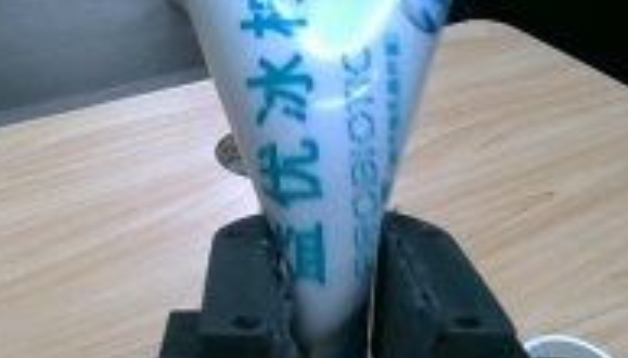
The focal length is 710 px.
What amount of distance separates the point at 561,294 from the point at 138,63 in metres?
1.527

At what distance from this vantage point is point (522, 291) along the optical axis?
0.305 m

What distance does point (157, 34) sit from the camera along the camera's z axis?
1840mm

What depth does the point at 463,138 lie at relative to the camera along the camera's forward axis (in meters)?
0.405

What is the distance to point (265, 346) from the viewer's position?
0.246 feet

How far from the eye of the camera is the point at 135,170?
0.350m

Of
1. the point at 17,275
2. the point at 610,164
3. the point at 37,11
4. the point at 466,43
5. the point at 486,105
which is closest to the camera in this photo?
the point at 17,275

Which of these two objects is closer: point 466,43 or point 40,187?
point 40,187

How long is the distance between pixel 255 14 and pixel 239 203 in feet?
0.851

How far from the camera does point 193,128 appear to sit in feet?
1.269

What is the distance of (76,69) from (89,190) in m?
1.412

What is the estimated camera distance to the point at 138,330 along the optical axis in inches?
10.42

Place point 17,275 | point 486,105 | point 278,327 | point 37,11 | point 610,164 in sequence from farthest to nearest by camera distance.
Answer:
point 37,11 → point 486,105 → point 610,164 → point 17,275 → point 278,327

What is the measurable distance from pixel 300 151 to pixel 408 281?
20 mm

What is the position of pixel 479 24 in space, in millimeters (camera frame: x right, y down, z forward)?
(120, -112, 541)

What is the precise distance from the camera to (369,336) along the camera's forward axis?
10.1 cm

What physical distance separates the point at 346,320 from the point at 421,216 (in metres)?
0.253

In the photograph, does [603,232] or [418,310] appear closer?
[418,310]

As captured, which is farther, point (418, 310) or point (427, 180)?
point (427, 180)

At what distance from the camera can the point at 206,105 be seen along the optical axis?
410 millimetres

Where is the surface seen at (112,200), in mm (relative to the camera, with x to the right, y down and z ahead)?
(-96, 10, 330)

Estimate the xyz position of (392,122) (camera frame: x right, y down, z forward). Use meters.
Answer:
(0.009, -0.007, 0.086)

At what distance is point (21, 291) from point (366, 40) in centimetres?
23.7
